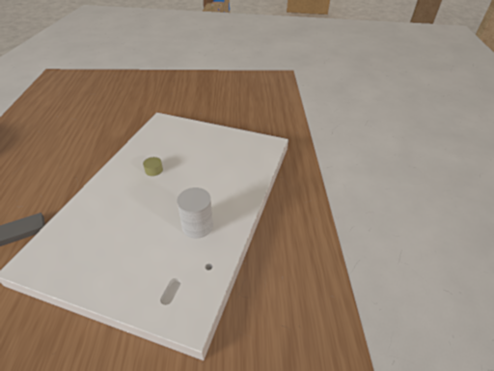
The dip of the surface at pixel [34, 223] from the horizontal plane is 1 deg.
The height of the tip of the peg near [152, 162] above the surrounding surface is 0.9 centimetres.
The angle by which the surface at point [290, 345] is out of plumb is 90 deg.
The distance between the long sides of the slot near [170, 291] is 0.8 centimetres.
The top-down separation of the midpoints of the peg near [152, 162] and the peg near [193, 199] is 7.9 centimetres.
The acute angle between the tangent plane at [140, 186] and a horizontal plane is 0 deg.
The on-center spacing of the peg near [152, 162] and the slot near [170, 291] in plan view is 12.3 centimetres.
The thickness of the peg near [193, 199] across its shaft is 2.4 centimetres.
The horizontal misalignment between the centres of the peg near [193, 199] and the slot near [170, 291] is 5.5 centimetres.
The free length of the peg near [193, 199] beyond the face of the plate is 3.0 centimetres.
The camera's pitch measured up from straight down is 46 deg.
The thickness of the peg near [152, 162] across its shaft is 1.6 centimetres.
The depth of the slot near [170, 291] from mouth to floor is 0.5 centimetres.
